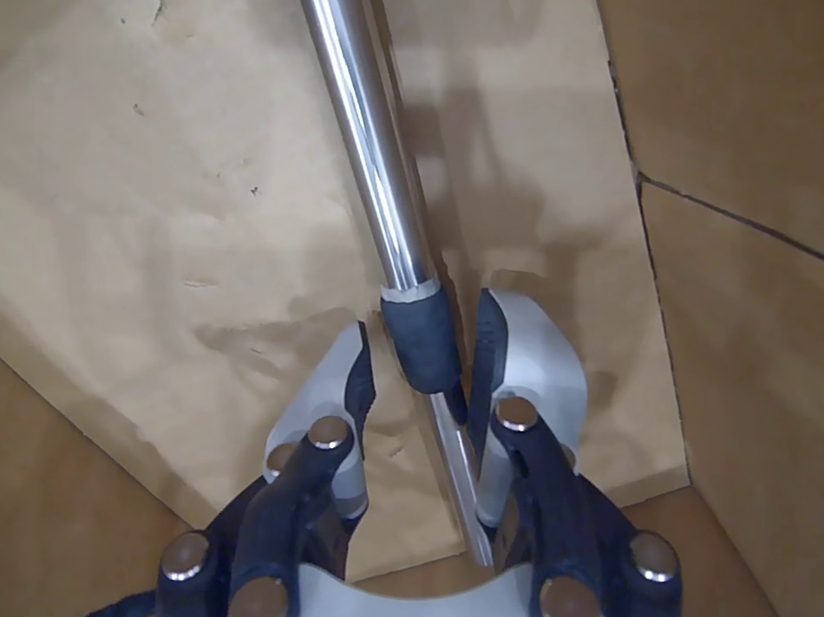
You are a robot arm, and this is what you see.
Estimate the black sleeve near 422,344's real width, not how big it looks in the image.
1.8 centimeters
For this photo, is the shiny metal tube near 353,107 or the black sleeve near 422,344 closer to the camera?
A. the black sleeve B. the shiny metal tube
B
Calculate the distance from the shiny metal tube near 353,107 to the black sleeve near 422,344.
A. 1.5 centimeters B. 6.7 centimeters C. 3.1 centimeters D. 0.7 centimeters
B
